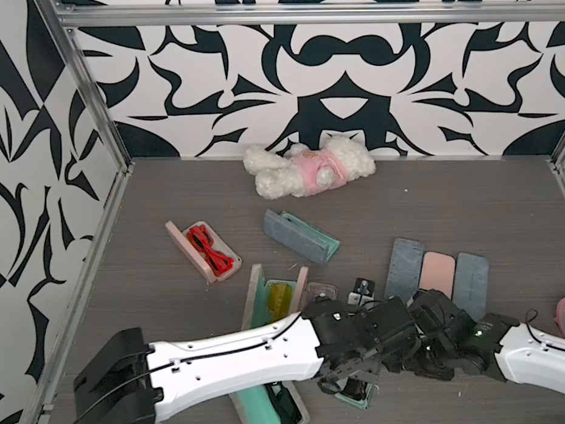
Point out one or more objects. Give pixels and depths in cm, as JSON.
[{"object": "empty grey teal case", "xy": [291, 230], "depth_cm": 99.1}, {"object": "white pink plush toy", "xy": [302, 169], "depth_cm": 107.9}, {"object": "pink case red glasses", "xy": [216, 261], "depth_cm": 100.7}]
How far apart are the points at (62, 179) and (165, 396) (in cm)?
75.2
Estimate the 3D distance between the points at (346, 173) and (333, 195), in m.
0.066
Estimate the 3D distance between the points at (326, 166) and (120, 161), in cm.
56.8
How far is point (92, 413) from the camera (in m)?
0.445
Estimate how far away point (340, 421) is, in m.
0.821
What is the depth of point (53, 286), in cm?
96.0
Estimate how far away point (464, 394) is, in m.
0.848
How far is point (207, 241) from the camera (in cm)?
103.7
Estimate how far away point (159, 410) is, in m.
0.409
